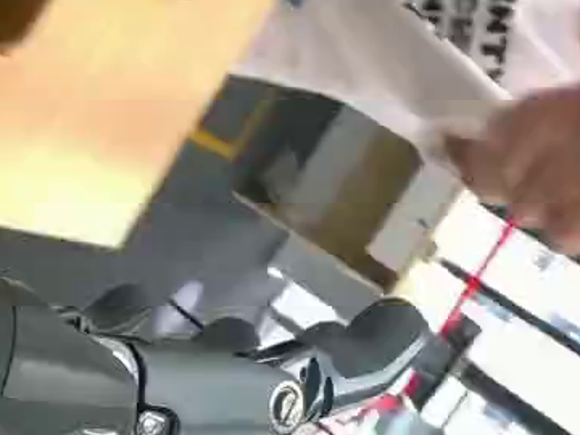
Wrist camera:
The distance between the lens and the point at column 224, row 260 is 3.2 m.
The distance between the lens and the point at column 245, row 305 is 3.8 m.
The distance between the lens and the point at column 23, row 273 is 2.0 m.
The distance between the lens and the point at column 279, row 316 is 4.1 m.
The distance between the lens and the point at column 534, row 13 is 0.9 m.
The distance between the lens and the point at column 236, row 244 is 3.2 m.
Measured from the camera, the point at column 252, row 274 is 3.6 m away.
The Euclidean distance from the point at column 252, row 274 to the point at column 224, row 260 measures 0.4 m.
